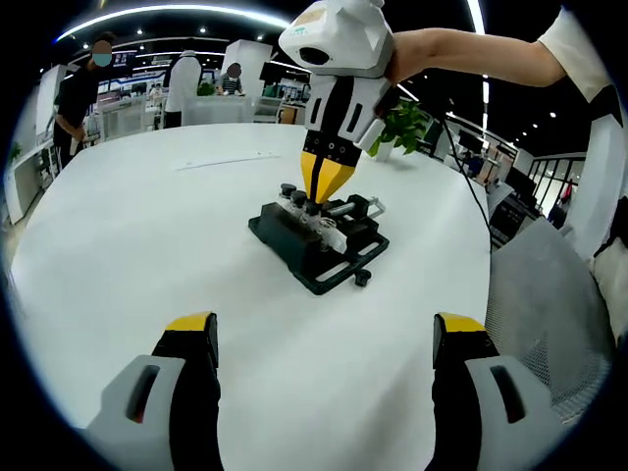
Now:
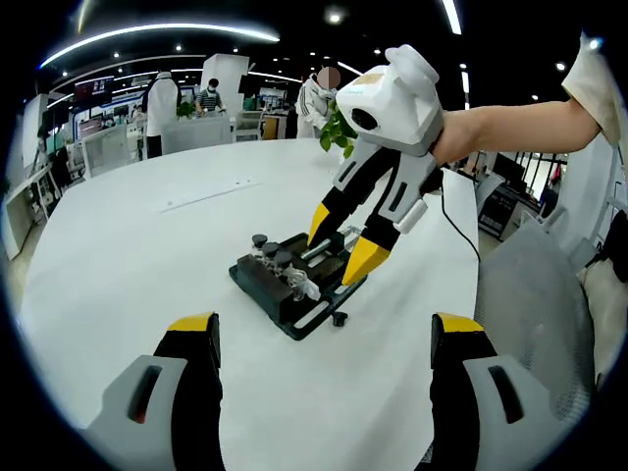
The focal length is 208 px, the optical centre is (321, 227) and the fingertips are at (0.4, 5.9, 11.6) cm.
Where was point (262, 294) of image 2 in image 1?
[285, 242]
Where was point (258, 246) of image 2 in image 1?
[286, 194]
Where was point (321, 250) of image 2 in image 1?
[344, 212]
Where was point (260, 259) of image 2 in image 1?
[287, 207]
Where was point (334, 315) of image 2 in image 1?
[357, 273]
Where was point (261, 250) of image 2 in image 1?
[289, 197]
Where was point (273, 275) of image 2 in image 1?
[300, 221]
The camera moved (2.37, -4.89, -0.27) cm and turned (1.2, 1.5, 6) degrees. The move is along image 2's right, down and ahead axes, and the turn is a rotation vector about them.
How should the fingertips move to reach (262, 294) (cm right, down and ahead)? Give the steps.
In image 1: (285, 242)
Lens distortion: too large to triangulate
Depth by eye ≈ 20.5 cm
Right of the camera ≈ -6.2 cm
Down from the camera ≈ 7.1 cm
Offset = (right, down, depth) - fingertips = (-6.2, 7.1, 20.5) - (0.4, 5.9, 11.6) = (-6.6, 1.2, 8.9) cm
Between the fingers? no
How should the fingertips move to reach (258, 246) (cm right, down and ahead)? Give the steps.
In image 1: (286, 194)
Lens distortion: small
Corrected for the turn = (286, 194) rotated by (-1.2, -1.5, -6) degrees = (277, 202)
Parallax in y = 202 - 246 = -44 px
Pixels from centre = 202 - 227 = -25 px
Depth = (focal length · move down - pixels from centre · move ahead) / parallax = (208 · (-4.89) - (-25) · (-0.27)) / (-44) = (-1017.12 - 6.75) / (-44) = -1023.87 / (-44) = 23.3 cm
Right of the camera ≈ -7.4 cm
Down from the camera ≈ 2.2 cm
Offset = (right, down, depth) - fingertips = (-7.4, 2.2, 23.3) - (0.4, 5.9, 11.6) = (-7.8, -3.7, 11.7) cm
Between the fingers? no
